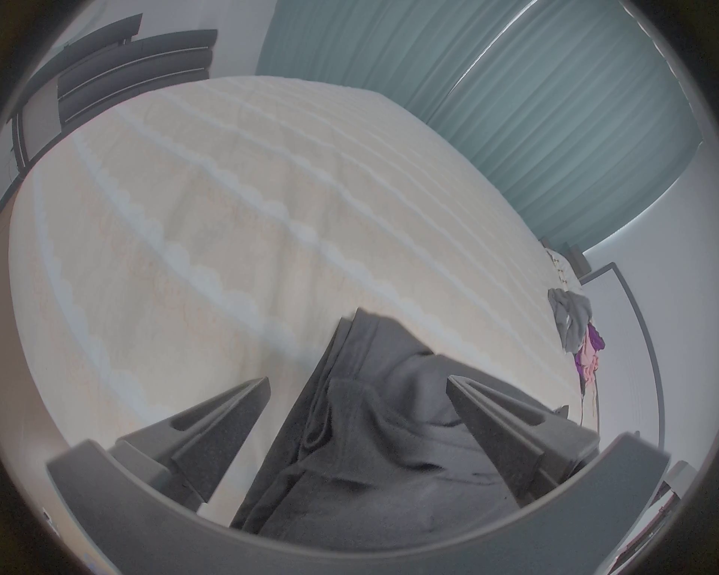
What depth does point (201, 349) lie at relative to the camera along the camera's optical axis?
3.37 inches

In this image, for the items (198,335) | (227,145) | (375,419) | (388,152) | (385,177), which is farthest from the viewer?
(388,152)

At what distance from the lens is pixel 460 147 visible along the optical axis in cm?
112.2

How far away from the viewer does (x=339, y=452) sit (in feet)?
0.295

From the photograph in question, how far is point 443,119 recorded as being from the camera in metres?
1.027

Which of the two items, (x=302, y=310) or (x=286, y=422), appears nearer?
(x=286, y=422)

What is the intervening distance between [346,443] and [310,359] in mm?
55

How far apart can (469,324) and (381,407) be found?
14.3 centimetres

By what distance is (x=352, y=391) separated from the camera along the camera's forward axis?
0.376 feet

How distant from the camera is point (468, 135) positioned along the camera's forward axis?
103.9 centimetres

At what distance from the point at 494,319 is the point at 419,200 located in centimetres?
20.6

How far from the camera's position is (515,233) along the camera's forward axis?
0.571 m

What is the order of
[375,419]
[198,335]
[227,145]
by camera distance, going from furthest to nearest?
[227,145], [375,419], [198,335]

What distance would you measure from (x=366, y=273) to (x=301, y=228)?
0.066m

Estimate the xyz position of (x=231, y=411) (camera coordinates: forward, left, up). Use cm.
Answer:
(5.7, 4.8, -4.7)

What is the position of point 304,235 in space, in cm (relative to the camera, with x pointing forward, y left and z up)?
(15.0, 4.4, 4.2)

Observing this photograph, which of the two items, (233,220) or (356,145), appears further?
(356,145)

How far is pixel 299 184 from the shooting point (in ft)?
0.562

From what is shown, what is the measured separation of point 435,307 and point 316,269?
0.397 feet

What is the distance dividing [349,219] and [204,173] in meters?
0.143

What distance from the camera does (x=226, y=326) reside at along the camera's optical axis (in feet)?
0.319

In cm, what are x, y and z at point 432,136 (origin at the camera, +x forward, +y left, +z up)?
(67.8, -31.8, 65.1)

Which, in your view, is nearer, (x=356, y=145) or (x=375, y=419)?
(x=375, y=419)
